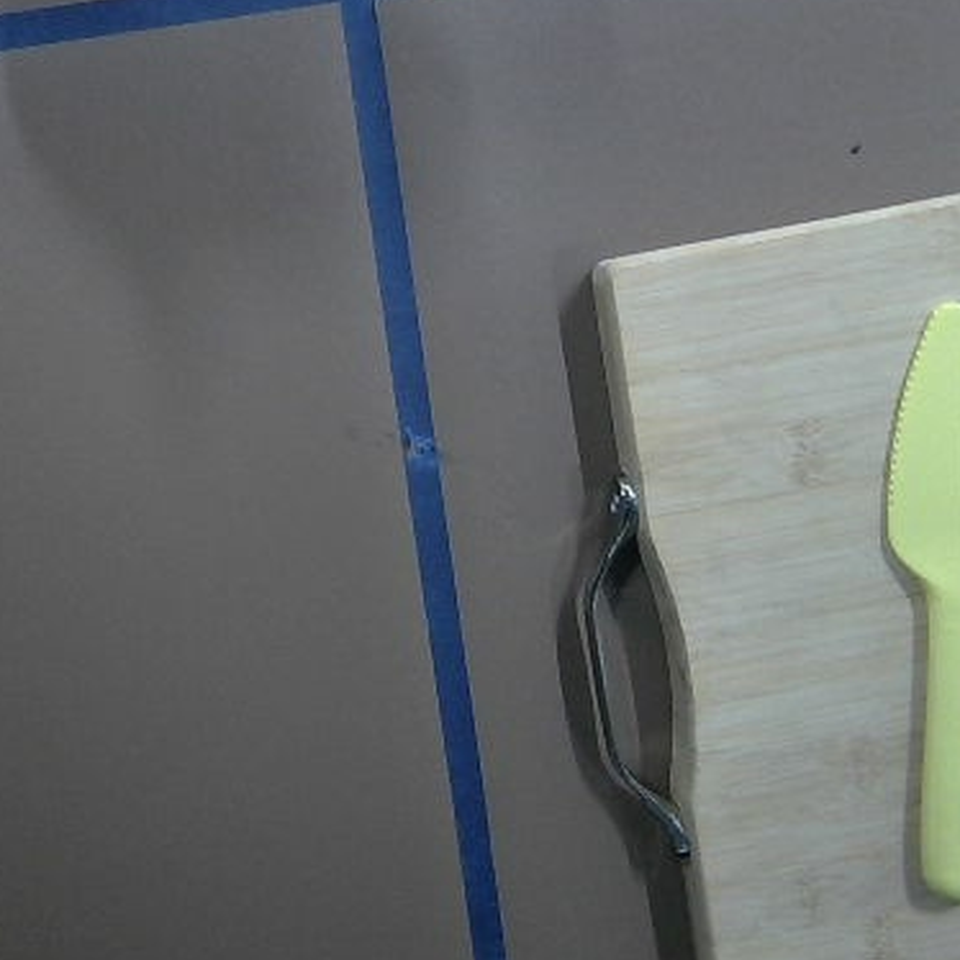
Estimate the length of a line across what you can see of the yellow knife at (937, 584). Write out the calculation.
Physical span ~ 16.7 cm
Edges: (924, 330), (955, 899)
Apparent span = sqrt((955 - 924)**2 + (899 - 330)**2) = 570 px
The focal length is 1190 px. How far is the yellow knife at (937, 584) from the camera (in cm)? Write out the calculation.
Depth = focal length * physical span / apparent span = 1190 * 16.7 / 570 = 34.9 cm
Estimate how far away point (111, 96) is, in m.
0.338
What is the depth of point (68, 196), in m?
0.340
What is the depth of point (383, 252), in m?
0.345
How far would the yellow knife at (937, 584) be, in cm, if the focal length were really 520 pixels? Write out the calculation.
Depth = focal length * physical span / apparent span = 520 * 16.7 / 570 = 15.2 cm
